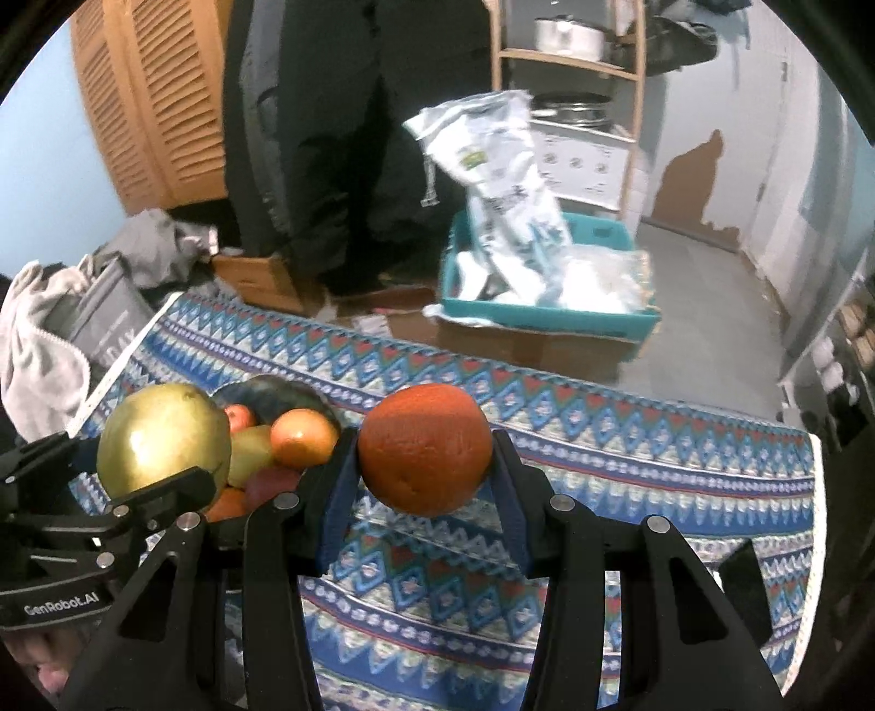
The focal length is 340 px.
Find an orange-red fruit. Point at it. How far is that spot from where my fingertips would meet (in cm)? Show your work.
Where the fingertips would meet: pixel (425, 447), depth ~ 12.9 cm
Orange-red fruit: pixel (426, 440), depth ~ 9.7 cm
Forward = object depth - fingertip depth = 9.7 - 12.9 = -3.2 cm
Right of the fingertips ~ 0.0 cm
Down from the fingertips ~ -1.1 cm
Straight-line distance = sqrt(forward**2 + right**2 + down**2) = sqrt((-3.2)**2 + 0.0**2 + (-1.1)**2) = 3.4 cm
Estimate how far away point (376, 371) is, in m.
0.390
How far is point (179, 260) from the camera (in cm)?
72.2
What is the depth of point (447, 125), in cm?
39.9
